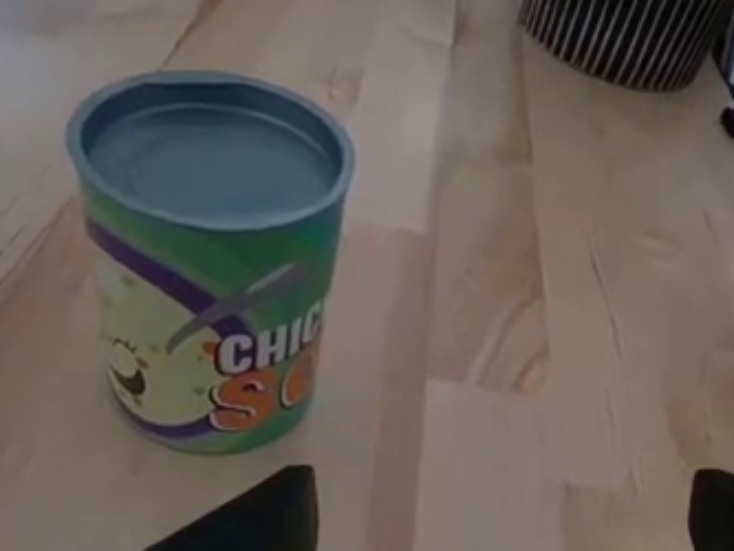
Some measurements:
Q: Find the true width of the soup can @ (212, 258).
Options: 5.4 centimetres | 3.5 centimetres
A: 5.4 centimetres
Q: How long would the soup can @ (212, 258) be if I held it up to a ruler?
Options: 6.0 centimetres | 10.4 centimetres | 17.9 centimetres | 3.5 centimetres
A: 10.4 centimetres
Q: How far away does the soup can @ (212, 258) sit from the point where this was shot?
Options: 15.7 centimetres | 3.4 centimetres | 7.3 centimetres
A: 15.7 centimetres
